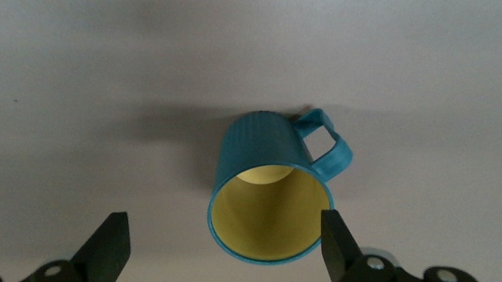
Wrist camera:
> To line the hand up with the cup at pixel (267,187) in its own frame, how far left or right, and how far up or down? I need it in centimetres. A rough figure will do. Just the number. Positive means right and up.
(3, -4)
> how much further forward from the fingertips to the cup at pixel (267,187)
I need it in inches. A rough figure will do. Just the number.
5
